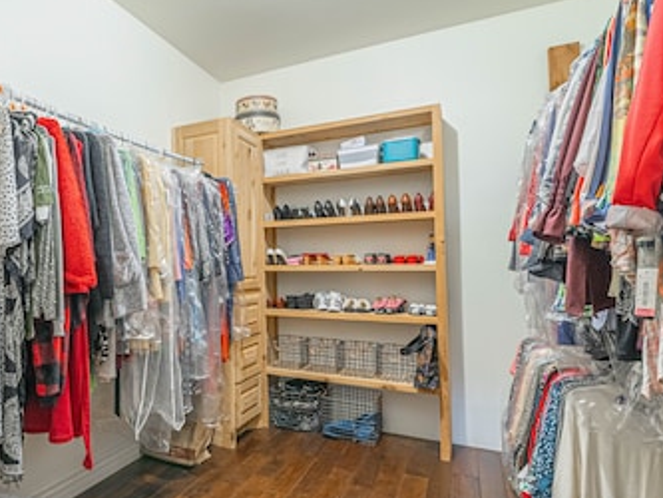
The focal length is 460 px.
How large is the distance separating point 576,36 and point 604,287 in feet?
6.11

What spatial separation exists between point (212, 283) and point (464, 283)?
150 centimetres

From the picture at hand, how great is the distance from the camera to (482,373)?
9.60 ft

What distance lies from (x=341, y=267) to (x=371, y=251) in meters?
0.32

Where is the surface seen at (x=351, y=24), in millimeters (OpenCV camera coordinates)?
(62, -1294, 2778)

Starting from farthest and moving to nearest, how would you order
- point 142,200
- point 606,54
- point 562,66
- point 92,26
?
point 562,66 → point 92,26 → point 142,200 → point 606,54

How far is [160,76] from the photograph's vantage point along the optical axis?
2600mm

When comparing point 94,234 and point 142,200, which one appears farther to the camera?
point 142,200

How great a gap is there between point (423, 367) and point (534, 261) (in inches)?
42.4

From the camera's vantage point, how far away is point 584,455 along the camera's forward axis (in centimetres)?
168

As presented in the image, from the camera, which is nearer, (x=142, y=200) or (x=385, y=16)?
(x=142, y=200)

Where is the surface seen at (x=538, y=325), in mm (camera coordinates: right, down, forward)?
(907, 368, 2501)

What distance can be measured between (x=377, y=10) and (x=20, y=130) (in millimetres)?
2064

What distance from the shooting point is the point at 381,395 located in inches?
119

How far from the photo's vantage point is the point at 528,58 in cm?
289

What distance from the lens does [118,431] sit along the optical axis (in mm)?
2160

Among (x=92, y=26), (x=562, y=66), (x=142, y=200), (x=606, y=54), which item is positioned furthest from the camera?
(x=562, y=66)

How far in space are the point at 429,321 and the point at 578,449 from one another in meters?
1.06

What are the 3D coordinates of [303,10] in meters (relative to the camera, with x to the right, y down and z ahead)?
(-0.19, -1.30, 2.55)

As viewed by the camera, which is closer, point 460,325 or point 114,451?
point 114,451

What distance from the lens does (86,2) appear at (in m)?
2.03

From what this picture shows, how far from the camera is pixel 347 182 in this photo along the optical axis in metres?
3.11

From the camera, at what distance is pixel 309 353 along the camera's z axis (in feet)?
9.69
